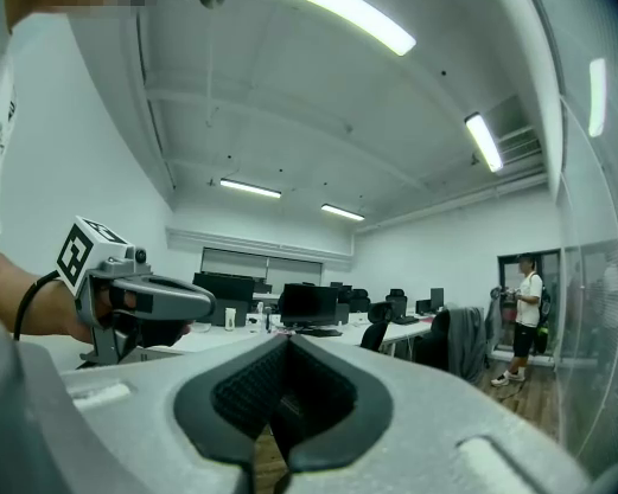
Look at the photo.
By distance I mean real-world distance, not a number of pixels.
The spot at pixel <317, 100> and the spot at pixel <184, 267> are 4.7 m apart.
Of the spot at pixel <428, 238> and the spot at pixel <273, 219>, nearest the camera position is the spot at pixel <428, 238>.
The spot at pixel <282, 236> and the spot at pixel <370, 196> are 2.6 m apart.
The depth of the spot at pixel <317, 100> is 2.2 m.
